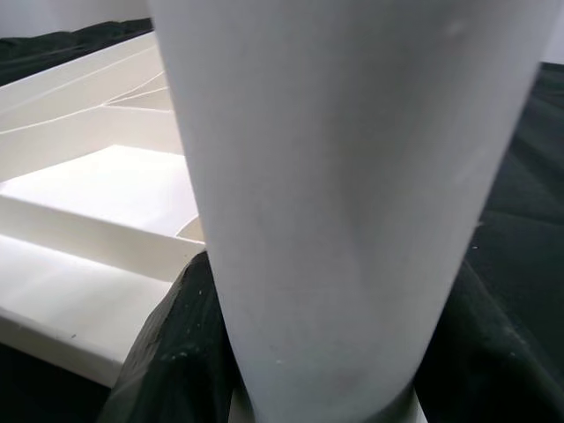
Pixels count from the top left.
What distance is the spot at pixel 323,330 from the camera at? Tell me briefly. The z-distance from the camera to the spot at pixel 323,330 is 5.2 cm.
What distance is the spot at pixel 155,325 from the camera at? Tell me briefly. The z-distance from the camera to the spot at pixel 155,325 is 6.0 cm.
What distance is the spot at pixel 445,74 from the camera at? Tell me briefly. The z-distance from the camera to the spot at pixel 445,74 is 4.3 cm.
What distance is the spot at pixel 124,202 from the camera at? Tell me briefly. The z-distance from the camera to the spot at pixel 124,202 is 21.3 cm.
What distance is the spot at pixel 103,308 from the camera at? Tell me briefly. The z-distance from the camera to the spot at pixel 103,308 is 14.4 cm.
